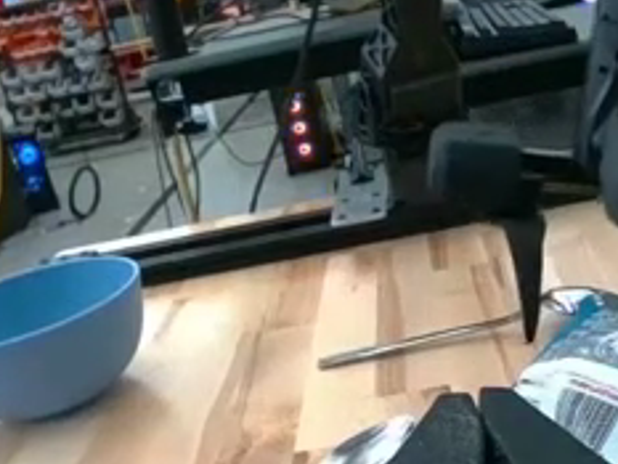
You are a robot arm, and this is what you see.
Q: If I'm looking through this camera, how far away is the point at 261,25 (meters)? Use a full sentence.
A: Seen from the camera, the point at 261,25 lies at a depth of 1.350 m.
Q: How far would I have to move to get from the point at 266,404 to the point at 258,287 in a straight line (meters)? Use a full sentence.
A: The real-world distance between the point at 266,404 and the point at 258,287 is approximately 0.194 m.
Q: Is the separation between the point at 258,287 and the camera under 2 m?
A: yes
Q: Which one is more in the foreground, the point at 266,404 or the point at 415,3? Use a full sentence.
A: Of the point at 266,404 and the point at 415,3, the one in front from the camera's view is the point at 266,404.
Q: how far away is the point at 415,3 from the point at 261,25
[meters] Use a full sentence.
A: The distance separating the point at 261,25 and the point at 415,3 is roughly 0.714 m.
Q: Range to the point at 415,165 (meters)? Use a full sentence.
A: The point at 415,165 has a depth from the camera of 0.745 m.
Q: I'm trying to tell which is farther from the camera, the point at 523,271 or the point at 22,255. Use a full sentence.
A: Measured from the camera, the farther of the point at 523,271 and the point at 22,255 is the point at 22,255.
